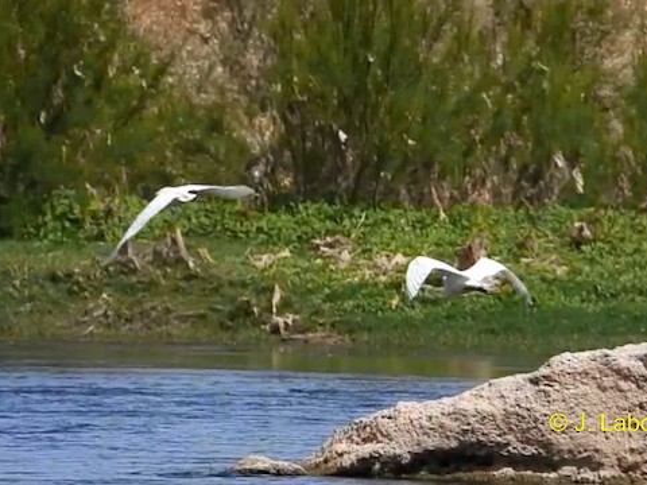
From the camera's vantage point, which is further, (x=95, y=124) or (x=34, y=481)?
(x=95, y=124)

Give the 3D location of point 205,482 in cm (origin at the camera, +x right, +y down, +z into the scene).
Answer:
(-61, 124, 1334)

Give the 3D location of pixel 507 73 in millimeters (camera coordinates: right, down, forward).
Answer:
(2105, -1935, 29469)

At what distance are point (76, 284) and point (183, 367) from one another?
288 cm

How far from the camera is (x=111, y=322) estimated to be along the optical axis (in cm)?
2225

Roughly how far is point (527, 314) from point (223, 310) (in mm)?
2647

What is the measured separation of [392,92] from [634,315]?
6.37 metres

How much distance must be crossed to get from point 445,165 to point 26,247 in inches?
212

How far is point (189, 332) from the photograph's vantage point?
2223 cm

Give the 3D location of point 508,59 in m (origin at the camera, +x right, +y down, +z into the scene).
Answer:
(2.12, -2.09, 29.50)

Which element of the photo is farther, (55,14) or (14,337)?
(55,14)

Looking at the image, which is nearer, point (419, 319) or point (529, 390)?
point (529, 390)

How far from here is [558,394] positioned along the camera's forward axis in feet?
41.5

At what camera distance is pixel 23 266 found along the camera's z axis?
23319 mm

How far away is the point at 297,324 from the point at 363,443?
9121 millimetres

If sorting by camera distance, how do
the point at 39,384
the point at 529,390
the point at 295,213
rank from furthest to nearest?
the point at 295,213 > the point at 39,384 > the point at 529,390

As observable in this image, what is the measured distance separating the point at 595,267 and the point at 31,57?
6431 mm

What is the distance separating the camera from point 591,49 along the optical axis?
101 ft

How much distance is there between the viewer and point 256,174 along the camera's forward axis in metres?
28.2

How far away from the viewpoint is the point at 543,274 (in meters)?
23.2

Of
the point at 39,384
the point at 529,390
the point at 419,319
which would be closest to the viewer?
the point at 529,390

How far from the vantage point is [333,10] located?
27547mm

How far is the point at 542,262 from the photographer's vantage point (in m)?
23.8
